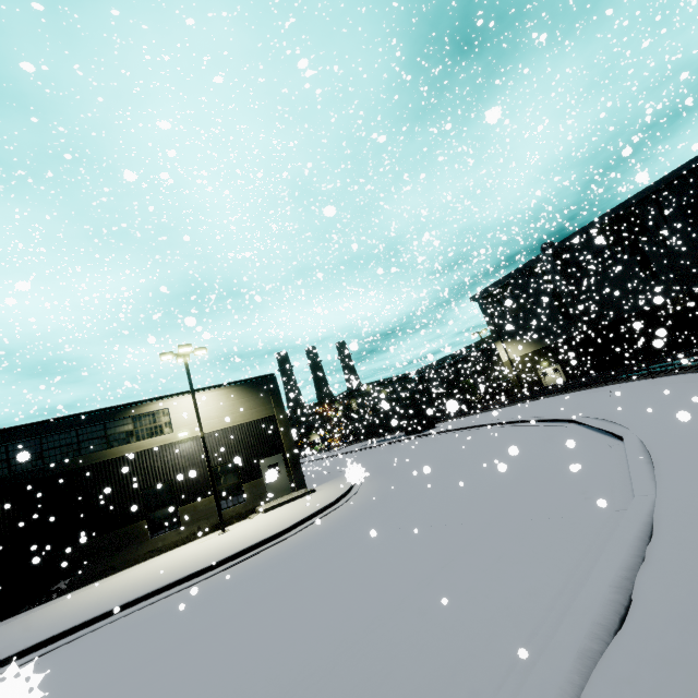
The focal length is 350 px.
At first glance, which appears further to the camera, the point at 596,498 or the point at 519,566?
the point at 596,498

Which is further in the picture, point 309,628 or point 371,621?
point 309,628

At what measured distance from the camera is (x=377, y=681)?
4359 mm

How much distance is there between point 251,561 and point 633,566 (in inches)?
425

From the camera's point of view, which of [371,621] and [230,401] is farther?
[230,401]

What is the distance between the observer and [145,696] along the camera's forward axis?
5.66 meters

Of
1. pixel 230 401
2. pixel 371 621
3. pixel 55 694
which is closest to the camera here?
pixel 371 621

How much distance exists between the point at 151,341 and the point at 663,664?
9.23 m

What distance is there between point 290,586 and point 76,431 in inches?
632

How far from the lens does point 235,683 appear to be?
525 centimetres

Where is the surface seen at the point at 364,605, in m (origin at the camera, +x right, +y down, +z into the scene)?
(0.29, 4.66, 6.34)

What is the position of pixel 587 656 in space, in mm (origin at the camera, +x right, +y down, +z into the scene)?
(2310, 2976, 3383)

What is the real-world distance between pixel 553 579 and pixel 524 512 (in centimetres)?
314

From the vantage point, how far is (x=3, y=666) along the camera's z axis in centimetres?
891

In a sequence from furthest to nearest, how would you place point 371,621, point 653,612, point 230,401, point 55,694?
point 230,401 → point 55,694 → point 371,621 → point 653,612

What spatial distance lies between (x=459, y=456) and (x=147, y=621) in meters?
14.3

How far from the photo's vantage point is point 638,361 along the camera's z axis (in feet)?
115

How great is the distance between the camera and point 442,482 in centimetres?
1377

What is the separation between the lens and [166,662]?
6.56 metres

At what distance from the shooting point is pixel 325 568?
878 cm

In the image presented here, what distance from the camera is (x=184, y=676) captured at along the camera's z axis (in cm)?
588

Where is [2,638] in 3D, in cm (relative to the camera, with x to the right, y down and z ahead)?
(-1081, 904, 1090)

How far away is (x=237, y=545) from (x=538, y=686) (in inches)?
492
